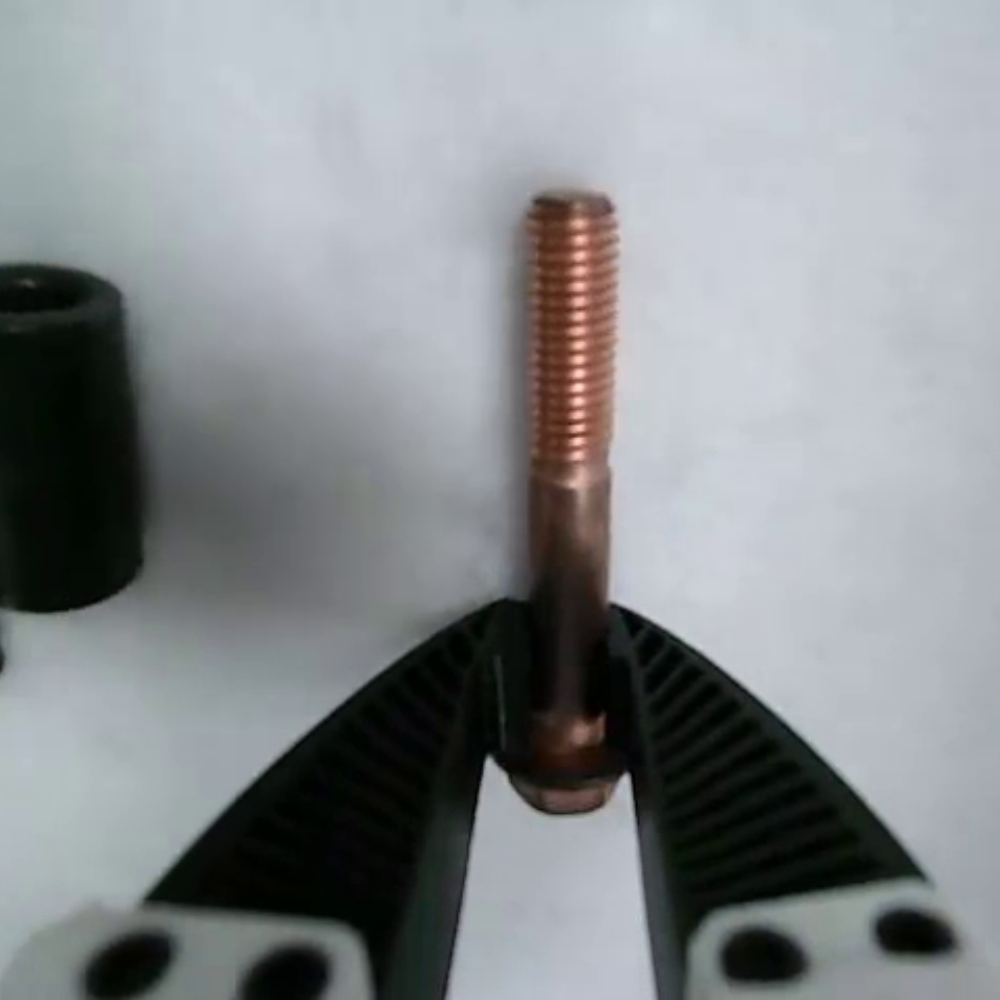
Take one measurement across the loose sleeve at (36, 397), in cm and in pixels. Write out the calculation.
Actual size ≈ 3.8 cm
Edges: (20, 263), (62, 610)
Apparent size = √((62 − 20)² + (610 − 263)²) = 350 px
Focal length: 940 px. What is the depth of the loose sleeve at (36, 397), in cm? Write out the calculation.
Depth = focal length × actual size ÷ apparent size = 940 × 3.8 ÷ 350 = 10.2 cm
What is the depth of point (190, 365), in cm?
10.6
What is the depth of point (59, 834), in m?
0.148
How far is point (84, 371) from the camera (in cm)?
9.5
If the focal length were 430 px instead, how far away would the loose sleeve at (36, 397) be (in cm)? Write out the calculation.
Depth = focal length × actual size ÷ apparent size = 430 × 3.8 ÷ 350 = 4.7 cm
